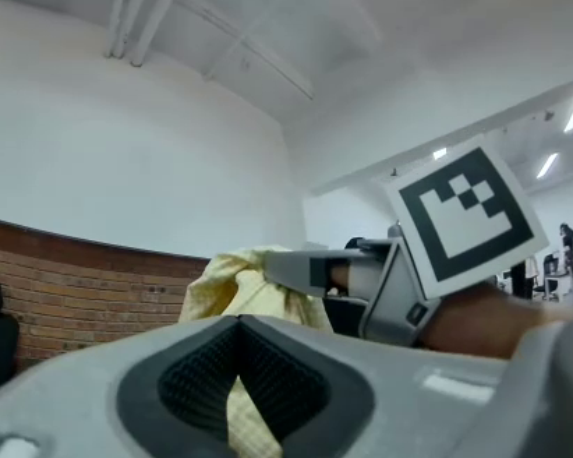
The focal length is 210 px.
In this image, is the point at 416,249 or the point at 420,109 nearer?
the point at 416,249

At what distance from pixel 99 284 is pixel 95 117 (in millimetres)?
1052

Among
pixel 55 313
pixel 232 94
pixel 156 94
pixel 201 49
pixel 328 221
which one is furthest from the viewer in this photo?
pixel 328 221

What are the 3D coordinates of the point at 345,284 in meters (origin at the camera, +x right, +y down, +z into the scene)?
(0.039, 0.037, 0.140)

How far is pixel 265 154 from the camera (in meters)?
2.125

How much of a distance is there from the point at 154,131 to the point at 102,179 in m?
0.528

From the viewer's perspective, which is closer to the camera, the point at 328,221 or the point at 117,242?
the point at 117,242

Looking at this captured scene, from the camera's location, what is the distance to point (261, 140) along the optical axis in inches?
83.83

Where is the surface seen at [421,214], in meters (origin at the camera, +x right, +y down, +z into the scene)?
(0.069, -0.007, 0.102)

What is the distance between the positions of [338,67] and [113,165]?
2.436 meters

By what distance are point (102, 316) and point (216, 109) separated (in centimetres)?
190.6

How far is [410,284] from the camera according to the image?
0.103 m

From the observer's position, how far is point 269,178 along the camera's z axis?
6.823 feet

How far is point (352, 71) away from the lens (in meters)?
1.944

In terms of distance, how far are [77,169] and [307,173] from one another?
2004 millimetres

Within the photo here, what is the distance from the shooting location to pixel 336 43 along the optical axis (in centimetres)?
171.4

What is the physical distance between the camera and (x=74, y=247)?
79.2cm

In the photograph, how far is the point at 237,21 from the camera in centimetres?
132.2

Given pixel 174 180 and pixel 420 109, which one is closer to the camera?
pixel 174 180

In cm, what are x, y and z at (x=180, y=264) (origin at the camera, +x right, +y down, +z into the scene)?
(-70.7, 25.2, 129.2)

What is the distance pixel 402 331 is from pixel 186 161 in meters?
1.592

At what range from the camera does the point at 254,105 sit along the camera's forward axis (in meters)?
2.210

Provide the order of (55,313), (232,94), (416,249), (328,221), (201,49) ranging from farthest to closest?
(328,221)
(232,94)
(201,49)
(55,313)
(416,249)
